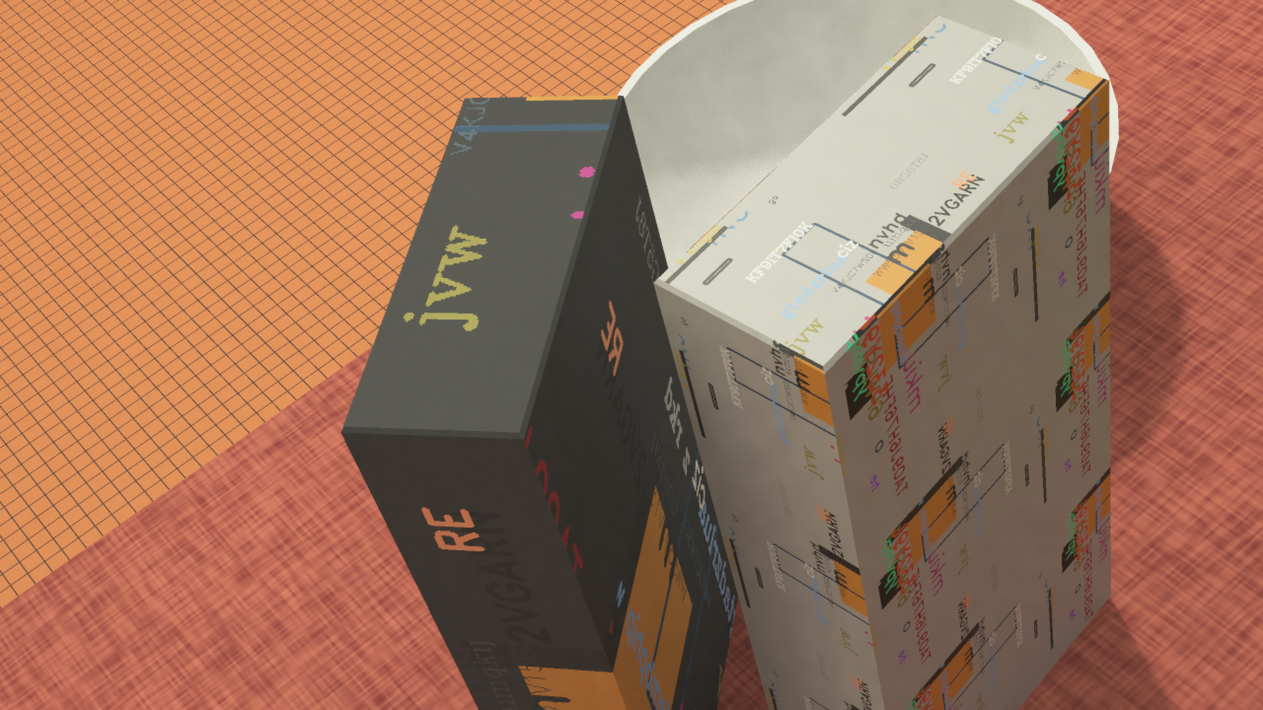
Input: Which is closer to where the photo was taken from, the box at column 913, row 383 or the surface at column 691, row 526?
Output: the box at column 913, row 383
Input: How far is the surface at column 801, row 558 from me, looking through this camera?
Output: approx. 36.8 cm
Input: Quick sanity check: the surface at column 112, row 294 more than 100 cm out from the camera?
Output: yes
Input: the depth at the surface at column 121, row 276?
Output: approx. 169.4 cm
